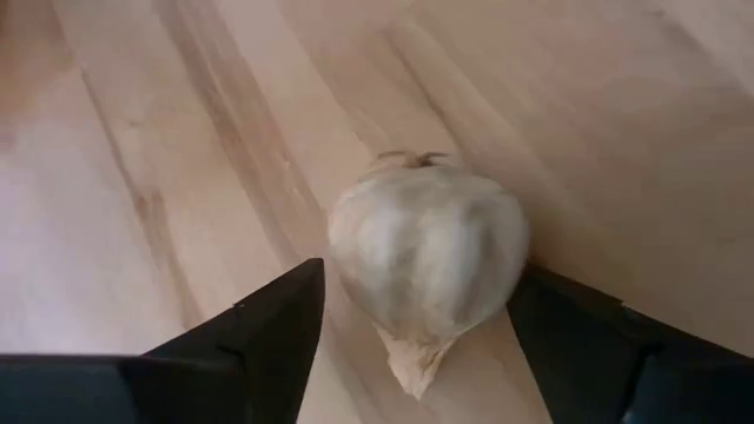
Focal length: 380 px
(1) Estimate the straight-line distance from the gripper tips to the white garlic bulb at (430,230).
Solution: 3.2 centimeters
